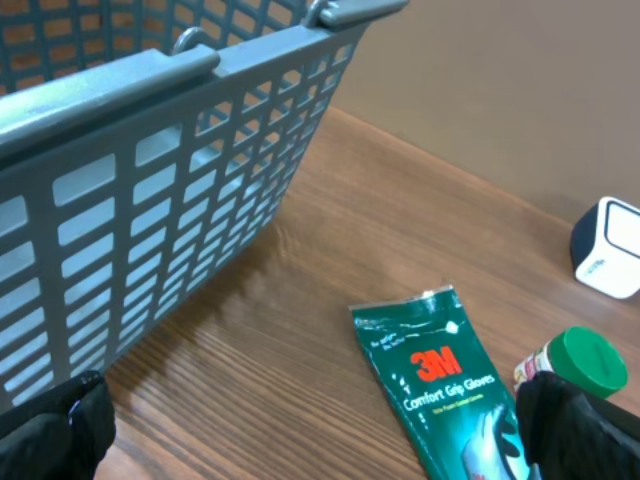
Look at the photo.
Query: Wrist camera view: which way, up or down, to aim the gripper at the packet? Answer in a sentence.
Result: In image space, the end effector points at the packet after moving down.
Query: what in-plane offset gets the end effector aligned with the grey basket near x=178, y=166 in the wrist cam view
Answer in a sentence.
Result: For a straight-on approach to the grey basket, shift the end effector 67 mm left and 14 mm up.
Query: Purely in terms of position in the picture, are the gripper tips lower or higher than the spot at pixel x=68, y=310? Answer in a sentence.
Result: The gripper tips are lower in the picture.
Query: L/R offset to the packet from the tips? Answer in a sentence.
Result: Centering the tool tip on the packet calls for a sideways translation of 122 mm right.
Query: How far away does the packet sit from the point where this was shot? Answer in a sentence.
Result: The packet has a depth from the camera of 406 mm.
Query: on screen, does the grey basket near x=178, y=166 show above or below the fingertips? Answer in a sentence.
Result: In the frame, the grey basket near x=178, y=166 is above the fingertips.
